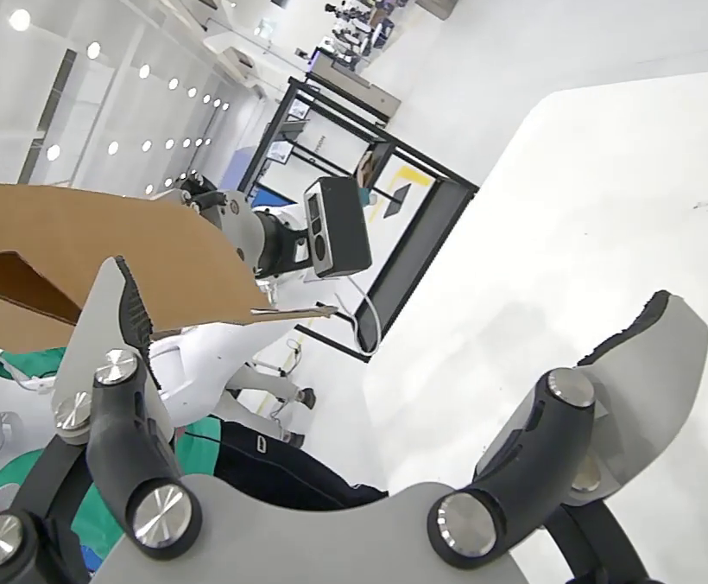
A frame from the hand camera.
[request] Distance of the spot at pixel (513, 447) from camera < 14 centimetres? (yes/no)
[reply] yes
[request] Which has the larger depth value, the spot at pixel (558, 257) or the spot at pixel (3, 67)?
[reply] spot at pixel (3, 67)
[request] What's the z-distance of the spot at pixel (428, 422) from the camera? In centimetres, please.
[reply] 57.6
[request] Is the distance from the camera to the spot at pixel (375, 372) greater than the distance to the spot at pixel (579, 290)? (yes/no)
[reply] yes
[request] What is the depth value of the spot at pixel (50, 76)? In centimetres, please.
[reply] 390.9
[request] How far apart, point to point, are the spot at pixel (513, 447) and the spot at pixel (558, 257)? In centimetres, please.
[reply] 46.4
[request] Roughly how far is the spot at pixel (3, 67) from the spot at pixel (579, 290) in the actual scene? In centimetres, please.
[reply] 504.8
